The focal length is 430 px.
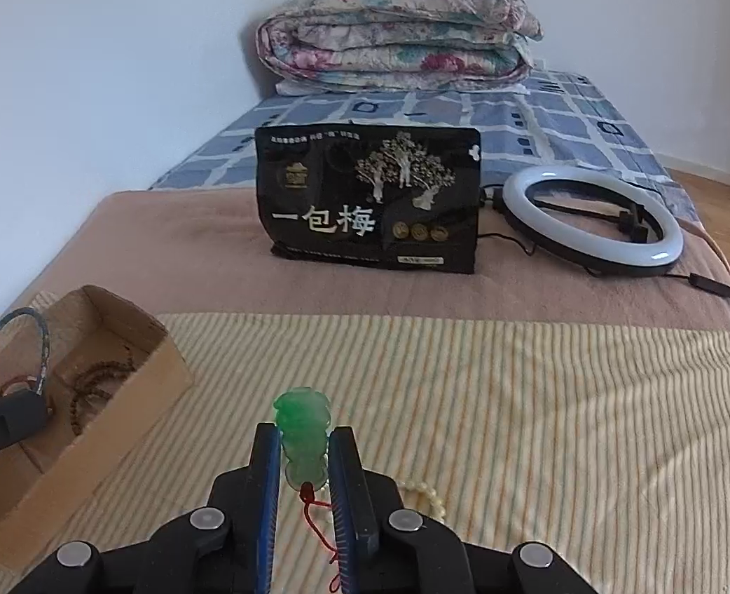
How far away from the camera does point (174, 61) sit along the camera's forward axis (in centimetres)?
77.7

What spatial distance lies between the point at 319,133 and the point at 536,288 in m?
0.270

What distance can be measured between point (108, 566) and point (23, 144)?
68.8 cm

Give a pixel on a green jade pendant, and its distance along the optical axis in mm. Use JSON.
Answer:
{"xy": [303, 431], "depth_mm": 117}

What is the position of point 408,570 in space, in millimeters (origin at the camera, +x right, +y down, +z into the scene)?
(9, 48, 65)

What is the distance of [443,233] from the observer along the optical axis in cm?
41.5

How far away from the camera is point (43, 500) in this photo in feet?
0.721

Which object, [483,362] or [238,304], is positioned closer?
[483,362]

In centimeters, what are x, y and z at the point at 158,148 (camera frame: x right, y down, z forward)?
(-41.6, -31.7, 78.5)

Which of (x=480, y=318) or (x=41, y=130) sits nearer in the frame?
(x=480, y=318)

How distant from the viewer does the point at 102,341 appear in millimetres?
393

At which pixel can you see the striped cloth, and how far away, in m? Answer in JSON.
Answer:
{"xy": [538, 431], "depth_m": 0.294}

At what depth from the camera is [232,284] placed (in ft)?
1.520

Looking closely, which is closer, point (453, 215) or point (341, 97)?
point (453, 215)

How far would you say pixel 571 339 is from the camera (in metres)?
0.359

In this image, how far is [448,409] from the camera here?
318mm

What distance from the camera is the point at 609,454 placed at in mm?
272

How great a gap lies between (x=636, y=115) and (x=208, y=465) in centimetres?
173.9

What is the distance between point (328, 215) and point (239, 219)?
0.613ft
